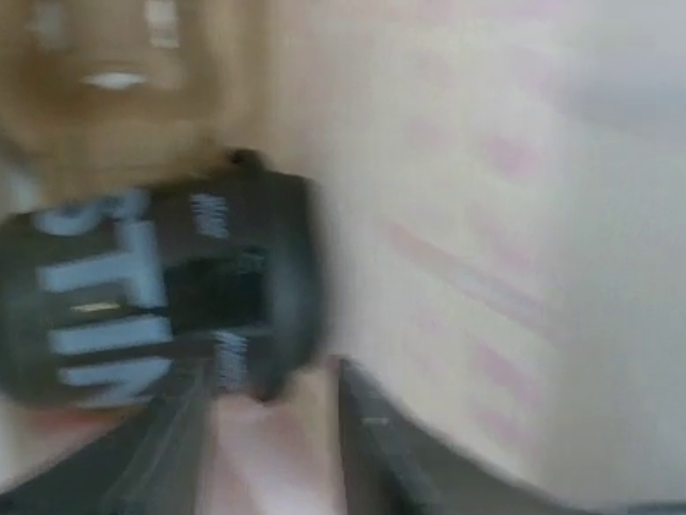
Measured from the camera, point (122,507) is 68 mm away.
The distance separating point (163,492) and point (390,470) is roughly 28 mm.
Point (163,492) sits 79 mm from the camera.
Of point (82,505) and point (364,427), the one with the larger depth is point (364,427).
